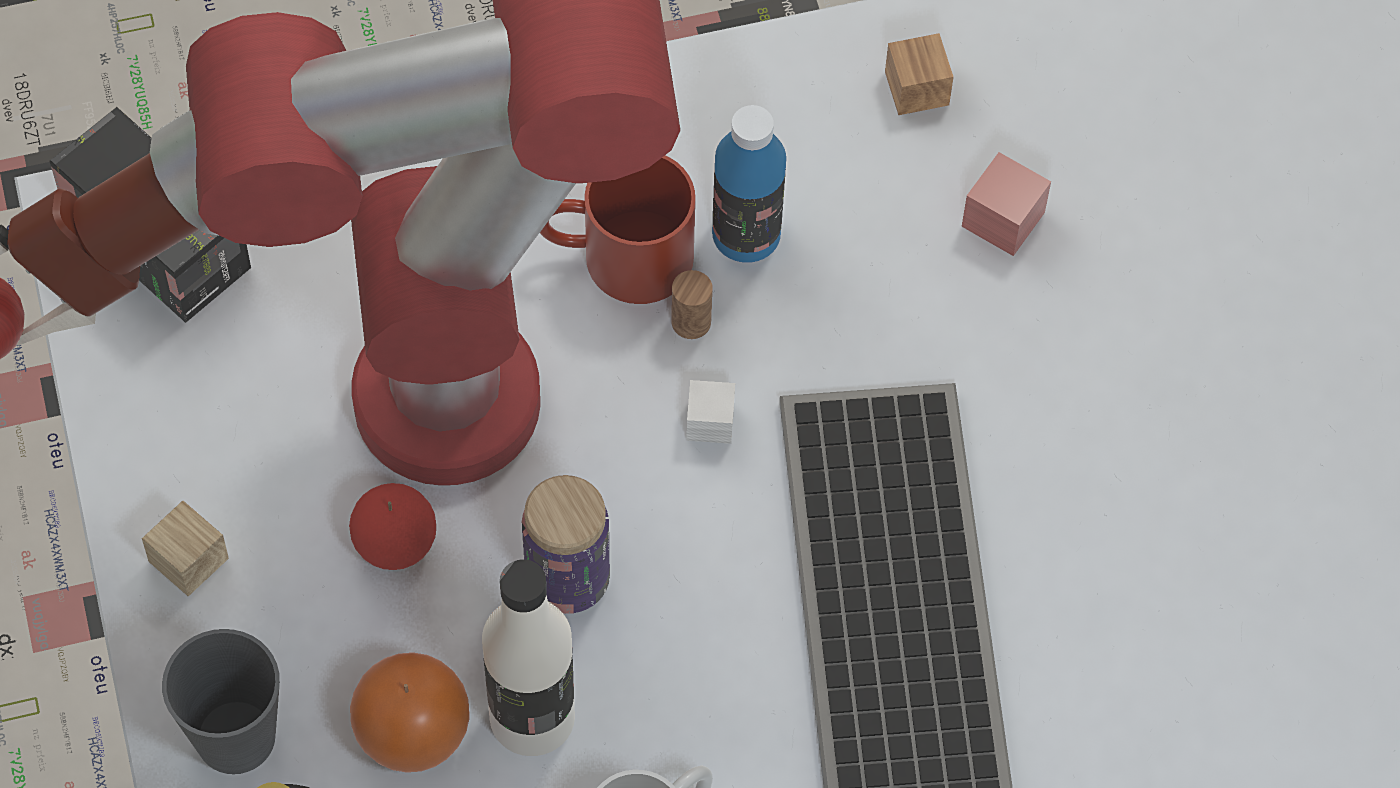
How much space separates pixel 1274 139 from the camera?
2.672 m

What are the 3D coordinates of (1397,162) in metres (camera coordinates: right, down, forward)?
(0.535, -0.178, 2.664)

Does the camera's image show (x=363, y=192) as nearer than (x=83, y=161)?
Yes

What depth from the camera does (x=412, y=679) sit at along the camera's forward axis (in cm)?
237.2

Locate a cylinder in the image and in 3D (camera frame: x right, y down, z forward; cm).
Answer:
[691, 304], at (-0.6, -6.5, 253.7)

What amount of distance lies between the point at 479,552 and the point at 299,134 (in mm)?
428

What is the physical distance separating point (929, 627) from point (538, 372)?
34.2 centimetres

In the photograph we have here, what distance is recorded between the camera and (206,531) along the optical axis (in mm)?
2459

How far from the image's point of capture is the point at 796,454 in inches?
99.39

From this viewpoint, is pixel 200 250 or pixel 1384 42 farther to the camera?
pixel 1384 42

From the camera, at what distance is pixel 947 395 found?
2.549 m

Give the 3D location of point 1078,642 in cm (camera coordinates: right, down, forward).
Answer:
(27.0, 17.7, 247.5)

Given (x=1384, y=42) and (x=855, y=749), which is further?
(x=1384, y=42)

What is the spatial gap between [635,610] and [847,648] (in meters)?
0.155

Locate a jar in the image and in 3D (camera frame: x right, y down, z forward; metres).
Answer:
(568, 541), at (-0.090, 0.101, 2.380)

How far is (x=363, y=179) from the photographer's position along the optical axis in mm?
2642

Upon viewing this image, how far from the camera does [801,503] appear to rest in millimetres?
2506

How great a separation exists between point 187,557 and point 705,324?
420 millimetres

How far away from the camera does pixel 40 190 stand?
2633mm
